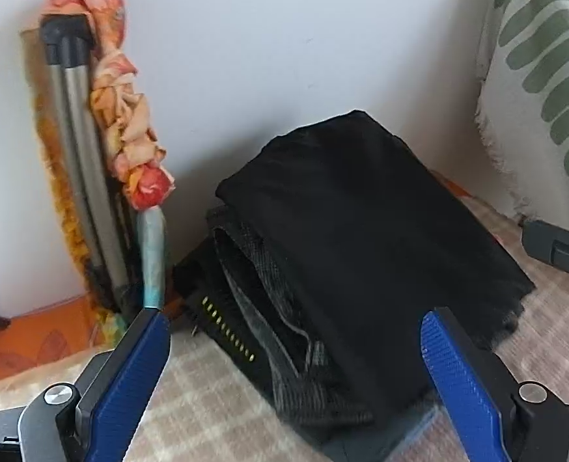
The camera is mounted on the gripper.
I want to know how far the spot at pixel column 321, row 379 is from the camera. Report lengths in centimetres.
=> 24.9cm
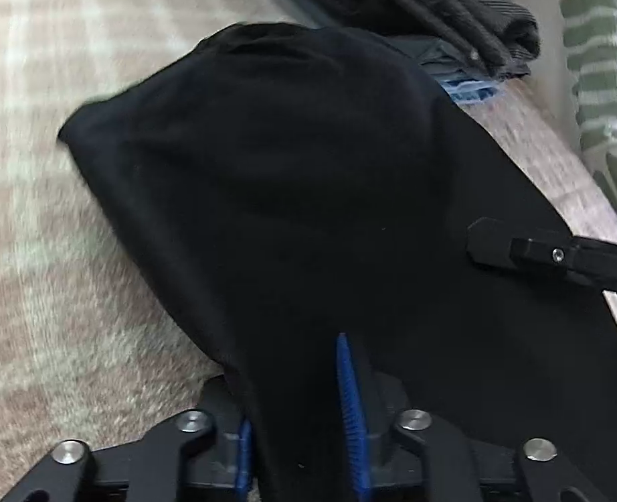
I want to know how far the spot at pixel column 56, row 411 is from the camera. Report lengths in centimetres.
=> 10.2cm
